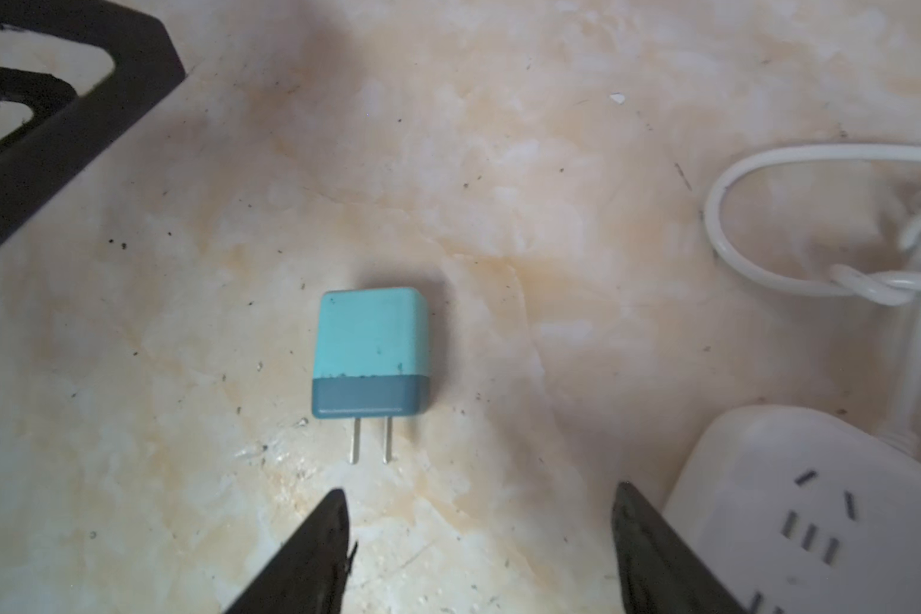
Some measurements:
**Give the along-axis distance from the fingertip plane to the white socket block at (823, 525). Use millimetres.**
Around 15 mm to go.

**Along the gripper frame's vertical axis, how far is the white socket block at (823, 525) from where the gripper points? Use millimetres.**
Go 29 mm down.

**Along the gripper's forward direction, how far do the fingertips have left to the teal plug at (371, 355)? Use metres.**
The teal plug at (371, 355) is 0.061 m ahead.

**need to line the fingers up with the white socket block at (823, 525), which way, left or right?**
Right, I think.

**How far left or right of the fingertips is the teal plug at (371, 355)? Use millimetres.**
Looks like 37 mm to the left.

